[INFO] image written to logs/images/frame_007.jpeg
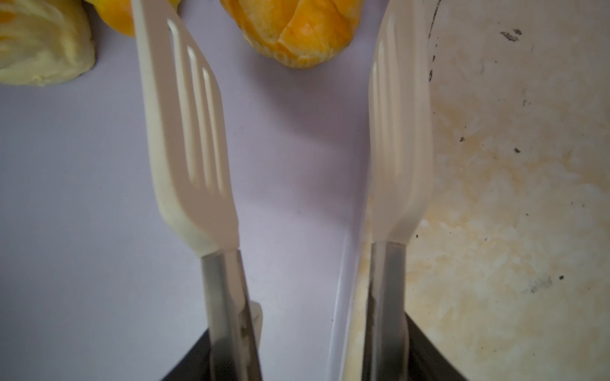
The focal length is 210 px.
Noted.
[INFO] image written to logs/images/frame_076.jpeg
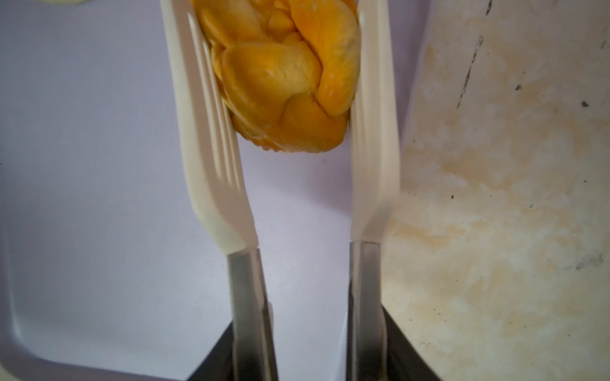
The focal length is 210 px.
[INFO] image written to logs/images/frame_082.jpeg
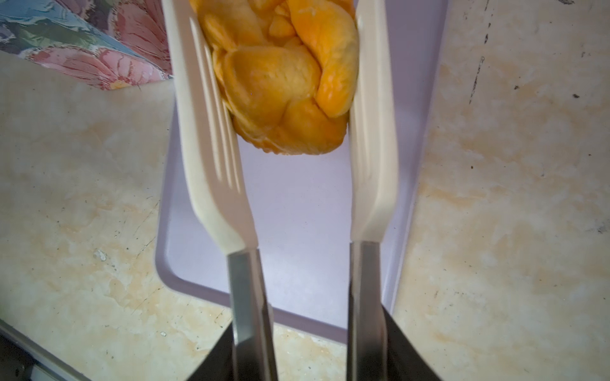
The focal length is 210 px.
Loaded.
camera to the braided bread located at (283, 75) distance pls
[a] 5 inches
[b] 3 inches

[b]

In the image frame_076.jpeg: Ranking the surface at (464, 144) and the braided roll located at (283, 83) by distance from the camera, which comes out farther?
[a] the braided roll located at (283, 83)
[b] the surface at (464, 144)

[b]

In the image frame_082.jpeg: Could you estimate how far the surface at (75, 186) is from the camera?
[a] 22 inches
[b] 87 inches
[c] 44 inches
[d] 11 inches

[d]

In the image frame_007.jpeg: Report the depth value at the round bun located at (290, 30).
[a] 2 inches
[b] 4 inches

[b]

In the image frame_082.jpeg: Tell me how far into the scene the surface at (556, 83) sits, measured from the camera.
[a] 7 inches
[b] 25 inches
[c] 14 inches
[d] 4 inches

[a]

